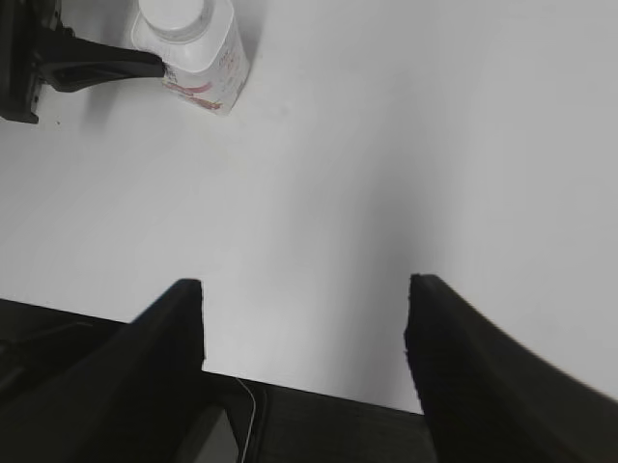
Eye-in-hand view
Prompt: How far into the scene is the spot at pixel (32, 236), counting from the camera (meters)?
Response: 0.389 m

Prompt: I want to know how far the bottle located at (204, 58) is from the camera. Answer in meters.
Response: 0.302 m

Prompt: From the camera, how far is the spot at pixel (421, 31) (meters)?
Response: 0.407 m

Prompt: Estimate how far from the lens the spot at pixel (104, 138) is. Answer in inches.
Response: 15.6 in

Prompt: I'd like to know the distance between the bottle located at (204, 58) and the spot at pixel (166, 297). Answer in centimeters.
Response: 23.2 cm

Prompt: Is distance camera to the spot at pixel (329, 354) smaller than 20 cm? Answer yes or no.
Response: No

